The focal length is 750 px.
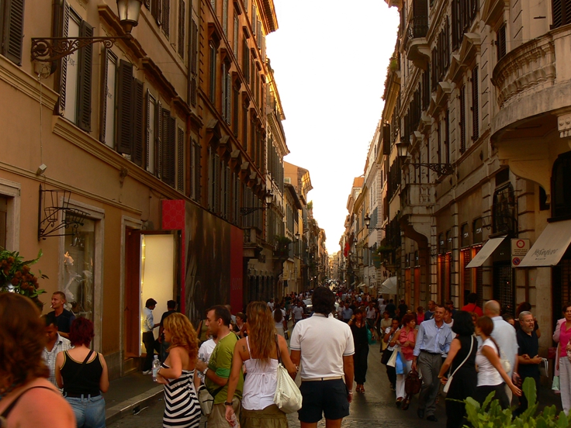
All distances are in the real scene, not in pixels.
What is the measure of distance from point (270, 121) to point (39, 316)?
170 ft

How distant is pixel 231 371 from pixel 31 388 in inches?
174

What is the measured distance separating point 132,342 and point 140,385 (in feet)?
8.56

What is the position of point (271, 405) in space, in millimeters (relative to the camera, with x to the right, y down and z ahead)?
(-122, 1733, 6719)

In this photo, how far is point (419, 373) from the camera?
1223 cm

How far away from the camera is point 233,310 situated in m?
28.8

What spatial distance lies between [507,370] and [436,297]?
2211 centimetres

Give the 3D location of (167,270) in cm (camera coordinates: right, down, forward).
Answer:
(-272, 130, 1732)

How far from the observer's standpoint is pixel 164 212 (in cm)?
1874

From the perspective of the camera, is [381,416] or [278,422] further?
[381,416]

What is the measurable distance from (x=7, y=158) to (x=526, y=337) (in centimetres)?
780

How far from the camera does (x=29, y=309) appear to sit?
295 cm

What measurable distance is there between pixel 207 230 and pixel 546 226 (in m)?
9.53

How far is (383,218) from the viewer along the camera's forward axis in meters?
59.5

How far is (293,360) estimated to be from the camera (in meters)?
7.17

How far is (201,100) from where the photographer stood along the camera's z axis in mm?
25881

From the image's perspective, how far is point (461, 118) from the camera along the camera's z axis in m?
23.8

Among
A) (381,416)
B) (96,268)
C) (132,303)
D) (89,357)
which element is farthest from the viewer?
(132,303)

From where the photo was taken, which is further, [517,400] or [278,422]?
[517,400]

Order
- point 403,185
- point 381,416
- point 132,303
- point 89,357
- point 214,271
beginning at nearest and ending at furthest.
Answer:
point 89,357 → point 381,416 → point 132,303 → point 214,271 → point 403,185

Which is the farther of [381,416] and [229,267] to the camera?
[229,267]

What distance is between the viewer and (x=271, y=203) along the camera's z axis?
1958 inches

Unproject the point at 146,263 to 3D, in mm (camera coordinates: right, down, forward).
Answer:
(-3244, 1150, 17464)
